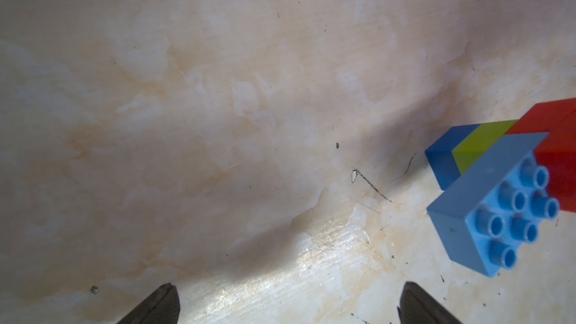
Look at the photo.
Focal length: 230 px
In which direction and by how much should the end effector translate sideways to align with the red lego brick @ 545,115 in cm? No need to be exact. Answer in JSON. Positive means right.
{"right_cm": 13}
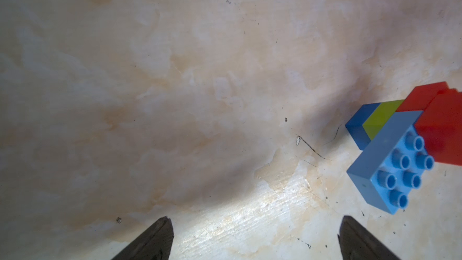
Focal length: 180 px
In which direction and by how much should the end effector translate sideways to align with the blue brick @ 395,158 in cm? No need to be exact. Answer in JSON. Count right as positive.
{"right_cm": 9}
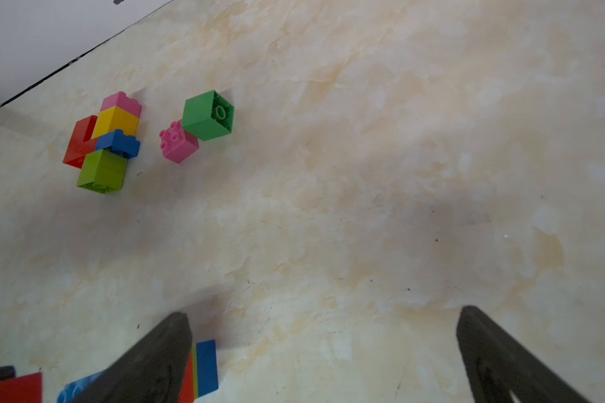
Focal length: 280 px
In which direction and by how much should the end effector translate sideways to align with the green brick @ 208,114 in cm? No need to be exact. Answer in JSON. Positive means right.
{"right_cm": -12}
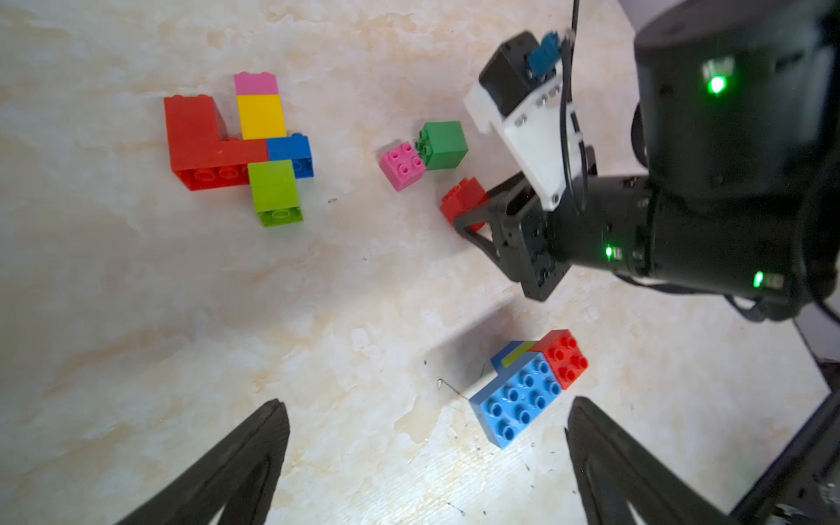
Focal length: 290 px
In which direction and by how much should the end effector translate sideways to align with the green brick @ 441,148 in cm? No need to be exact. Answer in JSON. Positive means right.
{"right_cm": 2}
